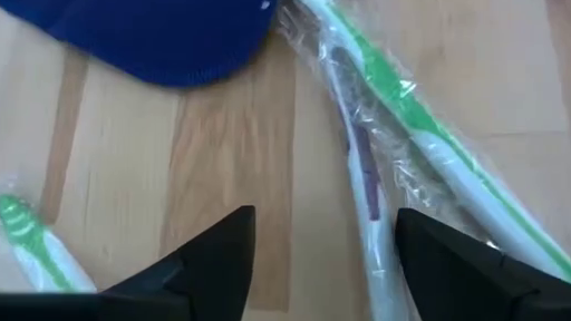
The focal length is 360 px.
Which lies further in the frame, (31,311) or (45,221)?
(45,221)

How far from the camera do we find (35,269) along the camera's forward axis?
0.410 ft

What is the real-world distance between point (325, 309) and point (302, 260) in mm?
16

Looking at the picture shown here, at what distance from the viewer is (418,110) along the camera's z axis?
112mm

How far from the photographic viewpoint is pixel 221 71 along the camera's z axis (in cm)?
13.6

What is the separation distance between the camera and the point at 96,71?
0.493ft

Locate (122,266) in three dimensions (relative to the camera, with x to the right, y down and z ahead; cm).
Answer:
(-5.6, 3.6, 12.4)

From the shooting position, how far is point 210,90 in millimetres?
137

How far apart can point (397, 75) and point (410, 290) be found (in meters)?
0.065

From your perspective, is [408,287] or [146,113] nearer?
[408,287]

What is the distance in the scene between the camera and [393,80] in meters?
0.114

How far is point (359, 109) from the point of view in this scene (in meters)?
0.116

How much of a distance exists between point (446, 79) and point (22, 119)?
16.6cm

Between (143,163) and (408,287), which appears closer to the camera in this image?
(408,287)

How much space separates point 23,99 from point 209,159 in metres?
0.091

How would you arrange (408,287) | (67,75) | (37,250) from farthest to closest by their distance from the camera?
(67,75), (37,250), (408,287)

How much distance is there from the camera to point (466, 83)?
11.8 centimetres

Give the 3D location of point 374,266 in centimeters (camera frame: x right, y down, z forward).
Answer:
(2.6, 3.1, 10.6)

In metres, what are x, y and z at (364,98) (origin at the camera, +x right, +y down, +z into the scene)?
(0.025, -0.020, 0.116)

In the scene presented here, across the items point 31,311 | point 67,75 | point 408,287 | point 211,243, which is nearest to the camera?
point 31,311

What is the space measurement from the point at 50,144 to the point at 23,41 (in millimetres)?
56

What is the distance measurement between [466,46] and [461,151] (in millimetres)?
39

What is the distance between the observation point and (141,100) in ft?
0.465
